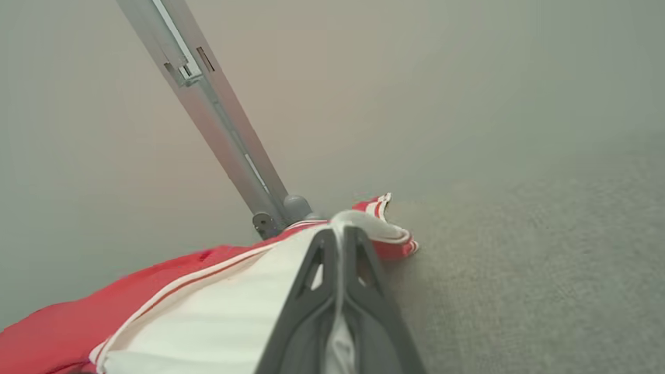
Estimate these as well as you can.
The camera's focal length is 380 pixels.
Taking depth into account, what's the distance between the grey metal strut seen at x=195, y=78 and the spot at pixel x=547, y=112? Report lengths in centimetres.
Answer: 50.0
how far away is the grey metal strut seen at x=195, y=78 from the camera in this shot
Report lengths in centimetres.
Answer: 53.3
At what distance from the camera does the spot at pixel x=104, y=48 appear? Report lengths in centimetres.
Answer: 50.8
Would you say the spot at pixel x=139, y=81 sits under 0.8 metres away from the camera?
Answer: yes
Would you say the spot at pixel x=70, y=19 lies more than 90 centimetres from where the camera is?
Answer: no
